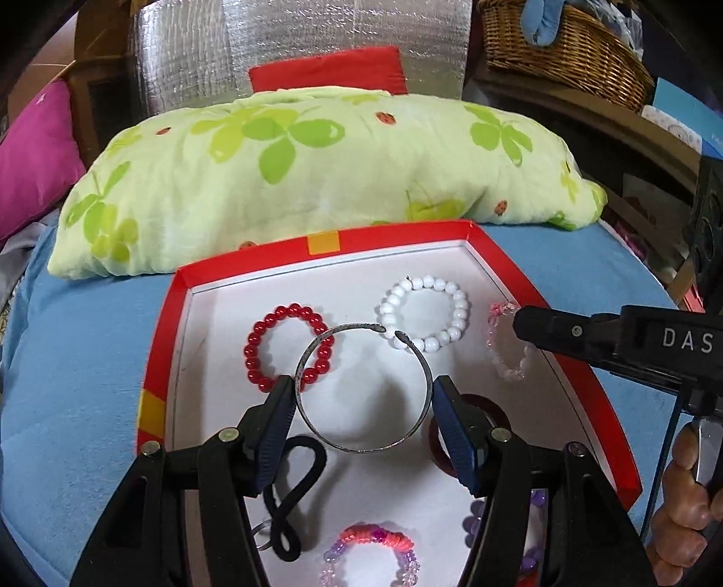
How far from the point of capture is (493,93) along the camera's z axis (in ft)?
2.01

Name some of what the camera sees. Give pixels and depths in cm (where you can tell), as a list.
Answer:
- pink cushion (32,171)
- white bead bracelet (424,313)
- blue bed (91,370)
- silver open bangle (361,388)
- red tray (530,291): 18.1 cm
- green pillow (316,171): 20.8 cm

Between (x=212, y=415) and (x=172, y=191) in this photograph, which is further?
(x=172, y=191)

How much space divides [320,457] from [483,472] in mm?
80

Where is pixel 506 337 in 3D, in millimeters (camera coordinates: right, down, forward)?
(92, 18, 160)

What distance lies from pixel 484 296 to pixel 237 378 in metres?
0.19

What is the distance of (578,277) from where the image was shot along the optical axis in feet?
0.78

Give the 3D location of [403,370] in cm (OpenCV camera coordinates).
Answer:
(2.5, 3.7, 16.3)

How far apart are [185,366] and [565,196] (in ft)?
1.44

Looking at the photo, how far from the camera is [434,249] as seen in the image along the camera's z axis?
0.24 metres

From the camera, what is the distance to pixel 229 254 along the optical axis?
0.20 meters

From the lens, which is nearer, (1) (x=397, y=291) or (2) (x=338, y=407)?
(2) (x=338, y=407)

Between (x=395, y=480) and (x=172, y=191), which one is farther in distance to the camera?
(x=172, y=191)

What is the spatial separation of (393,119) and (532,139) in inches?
7.52

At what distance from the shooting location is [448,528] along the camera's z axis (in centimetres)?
10.1

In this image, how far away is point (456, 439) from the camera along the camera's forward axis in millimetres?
83

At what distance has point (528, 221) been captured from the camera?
28.2 cm

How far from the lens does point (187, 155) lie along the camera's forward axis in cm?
18.4
